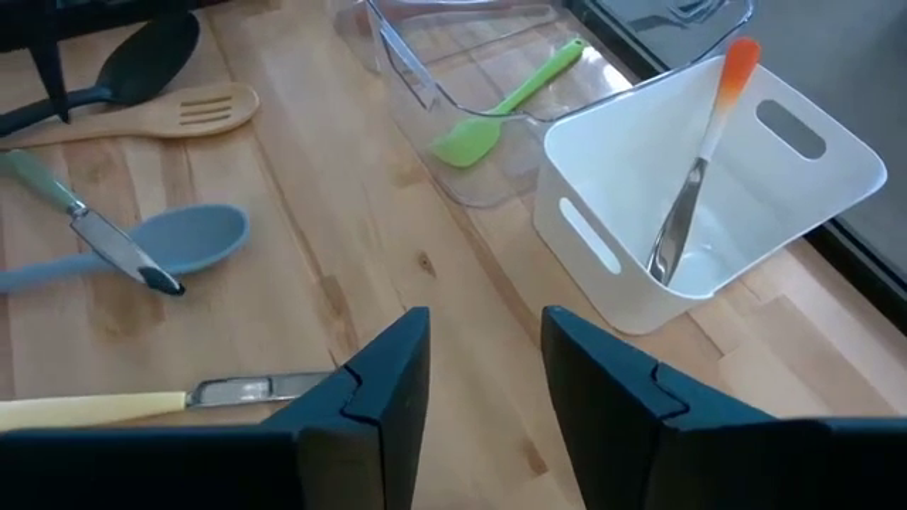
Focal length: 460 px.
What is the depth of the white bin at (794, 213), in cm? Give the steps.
True span ≈ 20.7 cm
Edges: (559, 257), (805, 99)
Span in pixels = √((805 - 559)² + (257 - 99)²) = 292 px
Depth = focal length × true span / span in pixels = 460 × 20.7 / 292 = 32.6 cm
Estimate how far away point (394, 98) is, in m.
0.412
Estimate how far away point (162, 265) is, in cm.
30.2
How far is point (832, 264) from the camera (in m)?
0.348
